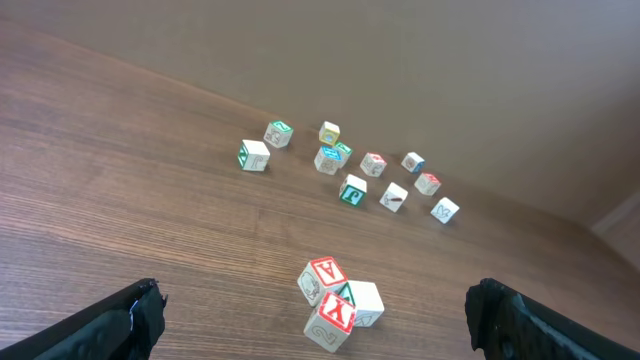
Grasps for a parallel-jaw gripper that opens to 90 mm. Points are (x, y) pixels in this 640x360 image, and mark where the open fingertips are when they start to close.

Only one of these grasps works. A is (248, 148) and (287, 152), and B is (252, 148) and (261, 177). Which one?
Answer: B

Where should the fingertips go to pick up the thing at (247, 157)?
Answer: [[232, 159], [268, 163]]

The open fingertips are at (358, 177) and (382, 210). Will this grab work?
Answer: No

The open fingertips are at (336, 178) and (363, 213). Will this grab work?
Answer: Yes

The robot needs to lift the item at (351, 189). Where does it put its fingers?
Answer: [[333, 187], [366, 201]]

